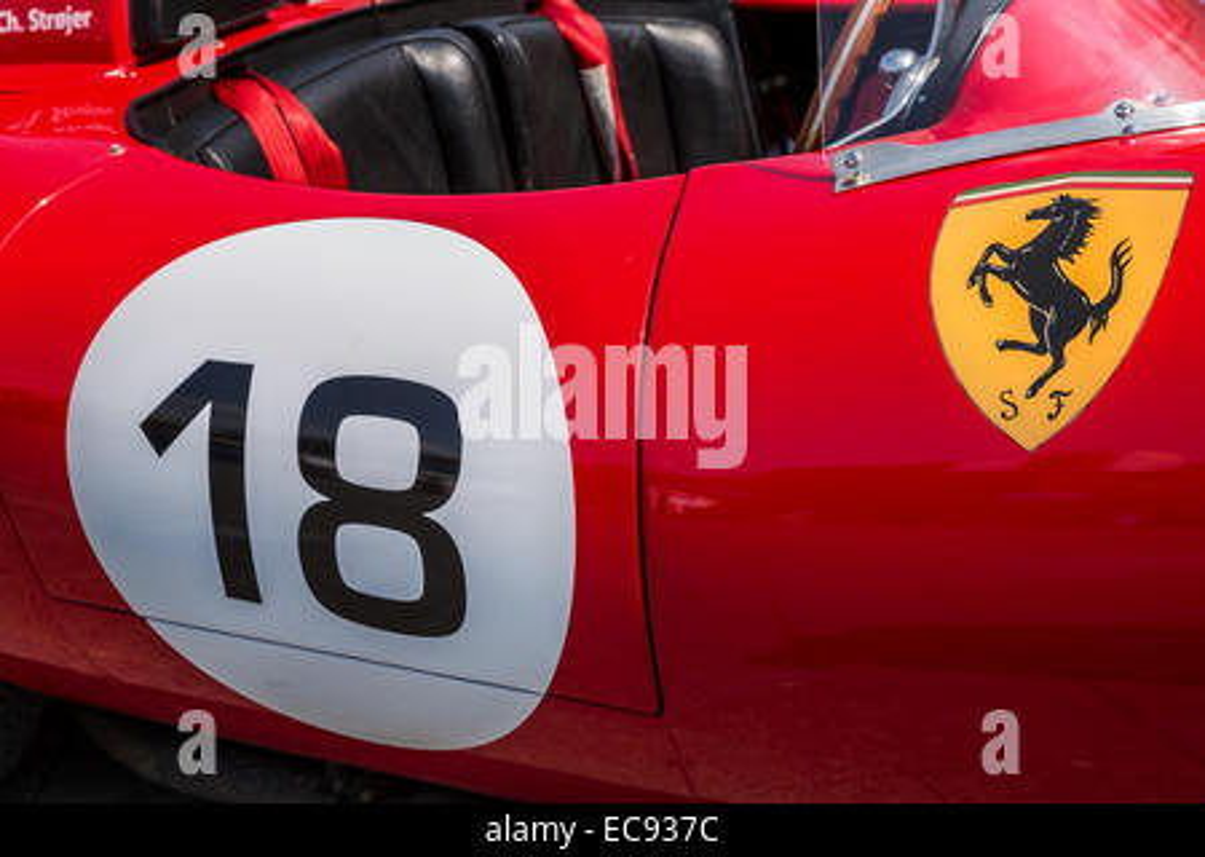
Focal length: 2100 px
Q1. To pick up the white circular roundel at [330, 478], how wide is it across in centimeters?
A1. 42

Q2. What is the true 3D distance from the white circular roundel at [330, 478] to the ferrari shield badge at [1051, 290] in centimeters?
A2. 61

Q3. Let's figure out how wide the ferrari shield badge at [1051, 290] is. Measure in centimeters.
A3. 21

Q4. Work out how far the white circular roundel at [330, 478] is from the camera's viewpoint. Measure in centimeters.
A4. 176

